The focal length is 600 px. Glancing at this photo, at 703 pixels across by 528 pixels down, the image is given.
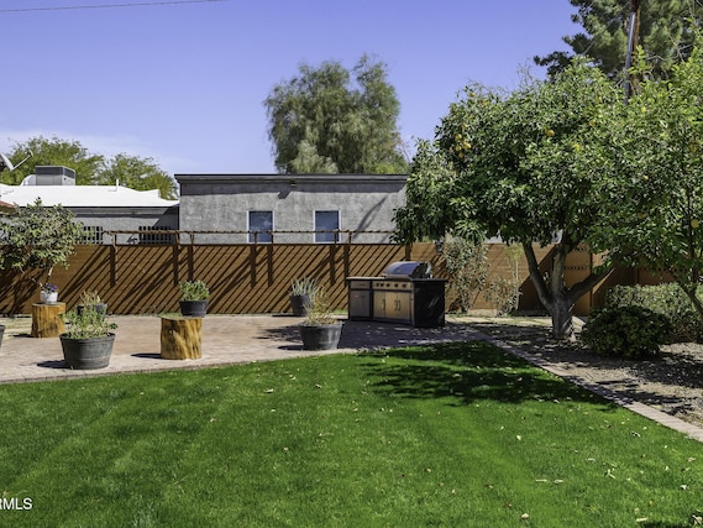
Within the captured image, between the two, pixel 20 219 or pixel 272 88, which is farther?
pixel 272 88

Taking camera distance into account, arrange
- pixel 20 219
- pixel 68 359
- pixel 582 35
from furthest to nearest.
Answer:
pixel 582 35
pixel 20 219
pixel 68 359

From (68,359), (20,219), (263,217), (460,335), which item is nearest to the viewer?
(68,359)

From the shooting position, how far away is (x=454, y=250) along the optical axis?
16.5m

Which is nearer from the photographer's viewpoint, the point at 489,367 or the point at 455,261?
the point at 489,367

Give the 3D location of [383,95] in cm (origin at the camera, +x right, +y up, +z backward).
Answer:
(190, 1000, -3546)

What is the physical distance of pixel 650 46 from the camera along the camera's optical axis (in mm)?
25740

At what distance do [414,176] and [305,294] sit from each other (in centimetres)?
553

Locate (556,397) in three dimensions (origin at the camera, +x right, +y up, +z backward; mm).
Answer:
(2291, -1491, -6704)

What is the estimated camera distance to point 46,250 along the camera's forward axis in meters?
15.2

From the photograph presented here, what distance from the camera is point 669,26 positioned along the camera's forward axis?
2644cm

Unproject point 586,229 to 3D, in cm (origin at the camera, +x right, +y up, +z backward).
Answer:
(380, 56, -972)

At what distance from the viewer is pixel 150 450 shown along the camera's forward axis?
4848 millimetres

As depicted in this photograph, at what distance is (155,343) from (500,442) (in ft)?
24.3

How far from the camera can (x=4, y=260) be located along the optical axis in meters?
15.4

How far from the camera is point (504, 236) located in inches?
414

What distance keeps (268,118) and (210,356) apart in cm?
2708

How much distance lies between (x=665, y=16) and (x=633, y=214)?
2524cm

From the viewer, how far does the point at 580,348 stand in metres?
10.3

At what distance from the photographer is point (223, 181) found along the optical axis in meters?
18.1

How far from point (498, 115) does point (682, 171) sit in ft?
15.9

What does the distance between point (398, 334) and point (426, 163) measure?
11.3ft

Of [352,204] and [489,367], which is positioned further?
[352,204]
